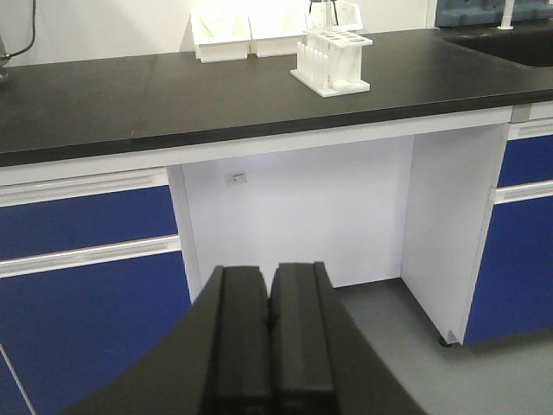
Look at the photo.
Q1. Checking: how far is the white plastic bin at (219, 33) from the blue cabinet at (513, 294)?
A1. 109 cm

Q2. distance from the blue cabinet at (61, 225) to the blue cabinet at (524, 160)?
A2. 91 cm

